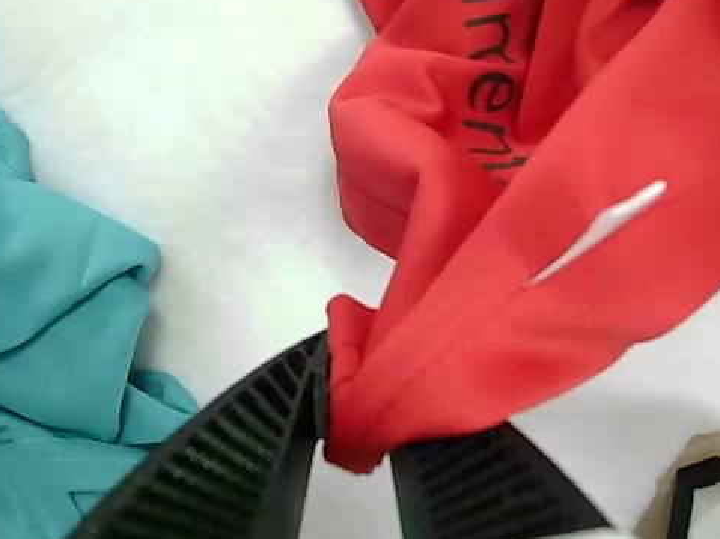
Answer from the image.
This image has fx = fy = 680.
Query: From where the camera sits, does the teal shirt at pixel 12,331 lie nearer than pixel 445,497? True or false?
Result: false
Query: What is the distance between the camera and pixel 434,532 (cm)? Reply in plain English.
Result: Measured from the camera, pixel 434,532 is 9.0 cm away.
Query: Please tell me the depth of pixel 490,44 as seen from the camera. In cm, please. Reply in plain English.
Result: The z-distance from the camera to pixel 490,44 is 17.7 cm.
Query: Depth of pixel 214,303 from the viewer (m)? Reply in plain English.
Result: Along the camera's viewing axis, pixel 214,303 is 0.242 m out.
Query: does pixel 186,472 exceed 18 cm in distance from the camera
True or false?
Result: false
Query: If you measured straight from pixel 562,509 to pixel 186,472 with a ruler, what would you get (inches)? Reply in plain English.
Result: Straight-line distance, pixel 562,509 to pixel 186,472: 2.0 in.
